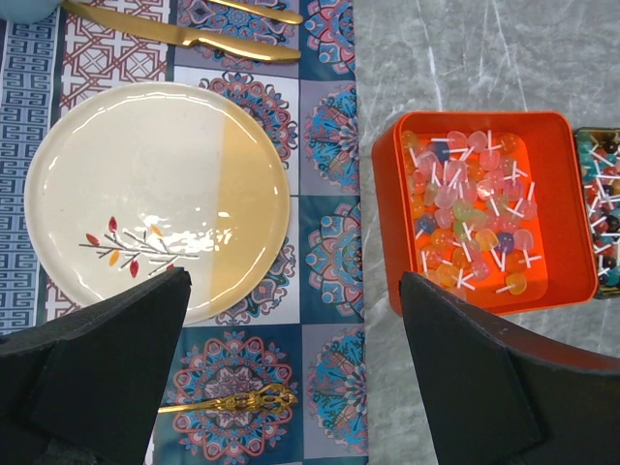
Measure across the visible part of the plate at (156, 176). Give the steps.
Actual size ≈ 21.0 cm
Edge pixels: (27, 177), (287, 221)
Size in the image = √((287 − 27)² + (221 − 177)²) = 264 px
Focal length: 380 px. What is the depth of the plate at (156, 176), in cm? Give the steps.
Distance = focal length × actual size / size in the image = 380 × 21.0 / 264 = 30.2 cm
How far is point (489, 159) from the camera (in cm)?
39.5
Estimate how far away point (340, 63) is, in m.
0.370
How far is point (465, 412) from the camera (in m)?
0.089
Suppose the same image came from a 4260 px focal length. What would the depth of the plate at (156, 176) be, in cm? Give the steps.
Distance = focal length × actual size / size in the image = 4260 × 21.0 / 264 = 338.9 cm
